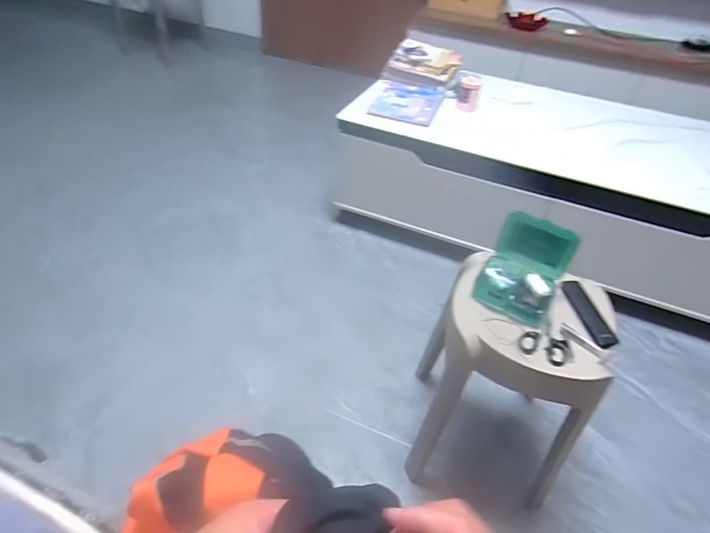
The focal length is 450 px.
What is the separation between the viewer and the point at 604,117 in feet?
5.12

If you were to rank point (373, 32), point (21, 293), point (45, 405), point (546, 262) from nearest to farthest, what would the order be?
point (546, 262), point (45, 405), point (21, 293), point (373, 32)

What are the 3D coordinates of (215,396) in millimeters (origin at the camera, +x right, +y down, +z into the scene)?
(-352, 329, 1124)

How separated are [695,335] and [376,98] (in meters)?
1.38

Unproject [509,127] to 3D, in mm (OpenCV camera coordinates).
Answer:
(539, -486, 1551)

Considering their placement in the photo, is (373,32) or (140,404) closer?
(140,404)

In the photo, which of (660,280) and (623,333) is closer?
(660,280)

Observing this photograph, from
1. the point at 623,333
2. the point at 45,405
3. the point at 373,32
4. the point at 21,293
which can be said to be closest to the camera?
the point at 45,405

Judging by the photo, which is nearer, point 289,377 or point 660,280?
point 289,377

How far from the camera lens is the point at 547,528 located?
100.6 cm

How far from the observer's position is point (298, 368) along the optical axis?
119.5cm

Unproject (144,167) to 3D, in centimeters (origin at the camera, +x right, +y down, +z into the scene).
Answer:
(-91.0, -42.7, 192.6)

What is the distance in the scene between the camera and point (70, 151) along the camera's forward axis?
1.93 m

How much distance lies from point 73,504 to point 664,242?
1565 mm

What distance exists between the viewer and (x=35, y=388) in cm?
109.1

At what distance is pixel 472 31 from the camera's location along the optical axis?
226.9 cm

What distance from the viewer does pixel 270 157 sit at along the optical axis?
2009mm

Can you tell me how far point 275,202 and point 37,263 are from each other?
81.9 cm

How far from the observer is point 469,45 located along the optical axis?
2.30 m

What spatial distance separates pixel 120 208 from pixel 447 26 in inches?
70.59

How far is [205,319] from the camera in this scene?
4.265 ft

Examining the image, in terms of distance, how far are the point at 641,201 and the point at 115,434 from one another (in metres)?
1.60

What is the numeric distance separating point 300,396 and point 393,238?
696 mm
